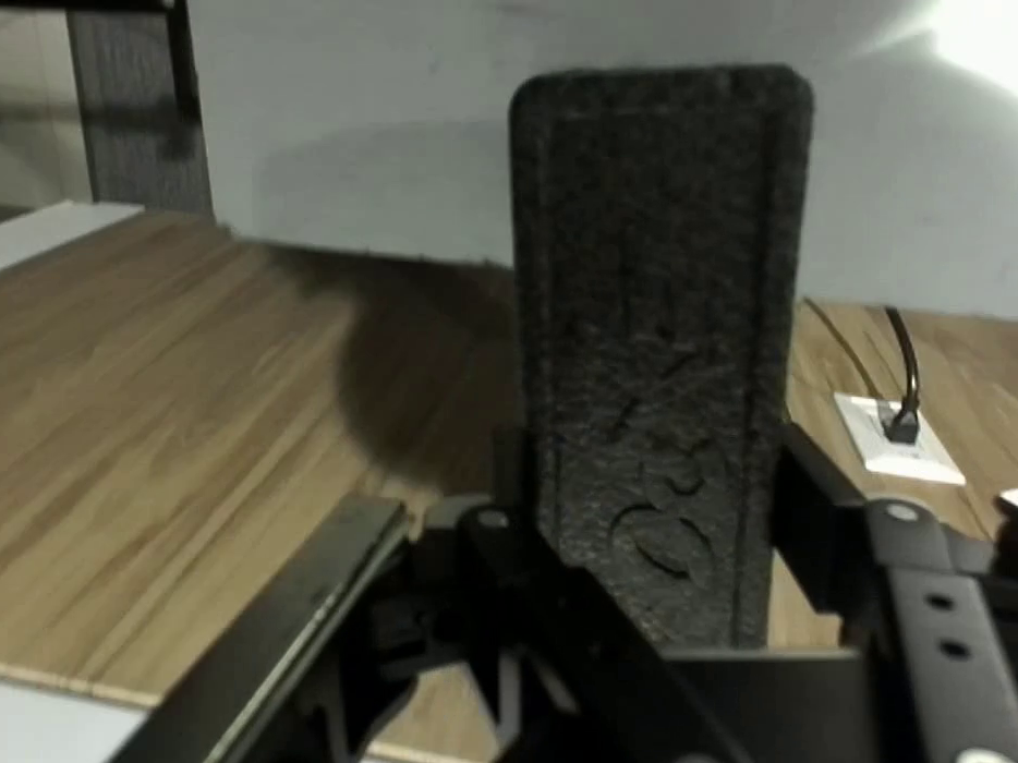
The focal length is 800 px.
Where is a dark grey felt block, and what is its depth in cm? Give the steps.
Pixel: (661, 154)
Edges: (524, 356), (787, 356)
Span in the image = 787 - 524 = 263 px
Physical span ≈ 5.0 cm
Depth = focal length × physical span / span in the image = 800 × 5.0 / 263 = 15.2 cm
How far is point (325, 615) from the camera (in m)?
0.10
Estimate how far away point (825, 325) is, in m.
0.96
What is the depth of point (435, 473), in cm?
63.8
